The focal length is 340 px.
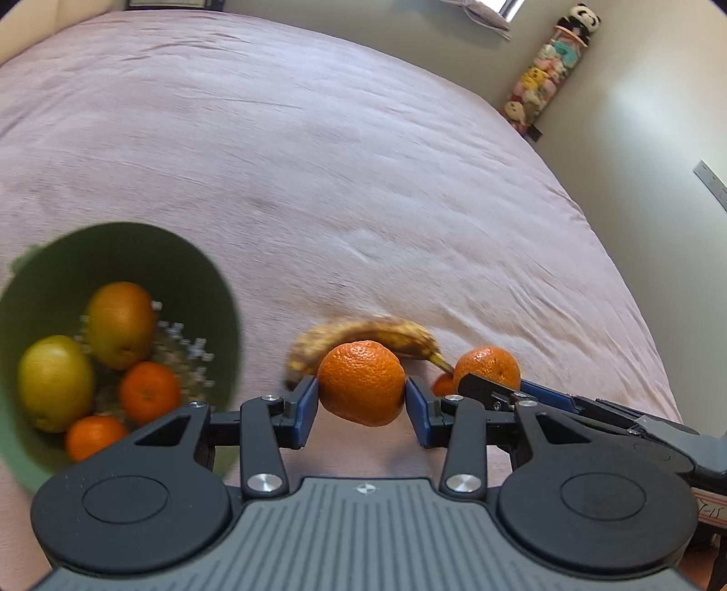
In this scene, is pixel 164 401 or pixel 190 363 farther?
pixel 190 363

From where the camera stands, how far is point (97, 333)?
172 millimetres

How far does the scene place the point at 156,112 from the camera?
400 mm

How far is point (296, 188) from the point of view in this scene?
40.7cm

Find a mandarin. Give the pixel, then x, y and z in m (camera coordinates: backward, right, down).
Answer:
(361, 389), at (-0.145, -0.001, 0.037)

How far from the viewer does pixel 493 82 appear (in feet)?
6.233

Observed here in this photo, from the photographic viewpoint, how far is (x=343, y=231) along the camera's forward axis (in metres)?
0.392

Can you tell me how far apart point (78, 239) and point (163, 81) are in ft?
1.685

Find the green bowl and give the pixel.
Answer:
(191, 255)

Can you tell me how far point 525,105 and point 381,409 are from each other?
2.506 m

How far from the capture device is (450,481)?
6.1 centimetres

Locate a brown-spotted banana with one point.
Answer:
(363, 334)

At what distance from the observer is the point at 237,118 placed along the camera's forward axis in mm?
460

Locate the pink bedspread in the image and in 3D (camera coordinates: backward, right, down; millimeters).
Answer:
(364, 182), at (-469, -1, -175)

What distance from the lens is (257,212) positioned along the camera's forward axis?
358mm

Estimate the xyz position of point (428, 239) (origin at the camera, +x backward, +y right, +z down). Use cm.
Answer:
(-44.3, 8.4, -8.6)

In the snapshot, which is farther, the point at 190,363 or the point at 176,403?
the point at 190,363

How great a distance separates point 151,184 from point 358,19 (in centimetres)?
199.7

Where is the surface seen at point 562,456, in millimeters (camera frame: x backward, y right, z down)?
(-60, 44, 34)

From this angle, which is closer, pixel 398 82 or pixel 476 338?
pixel 476 338

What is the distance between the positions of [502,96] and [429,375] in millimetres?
2480
